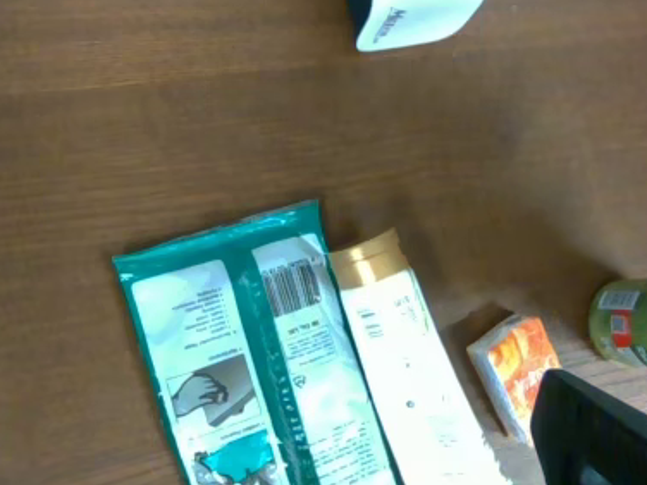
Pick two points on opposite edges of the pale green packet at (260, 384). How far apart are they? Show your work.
Real size ≈ 13.1 cm
Edges: (160, 414), (355, 357)
Size in the image = √((355 − 160)² + (414 − 357)²) = 203 px
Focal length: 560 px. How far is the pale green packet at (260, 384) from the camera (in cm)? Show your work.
Distance = focal length × real size ÷ size in the image = 560 × 13.1 ÷ 203 = 36.1 cm
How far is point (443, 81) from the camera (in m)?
0.437
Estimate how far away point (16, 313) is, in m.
0.346
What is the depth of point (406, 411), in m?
0.359
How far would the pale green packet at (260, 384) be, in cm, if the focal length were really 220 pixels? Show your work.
Distance = focal length × real size ÷ size in the image = 220 × 13.1 ÷ 203 = 14.2 cm
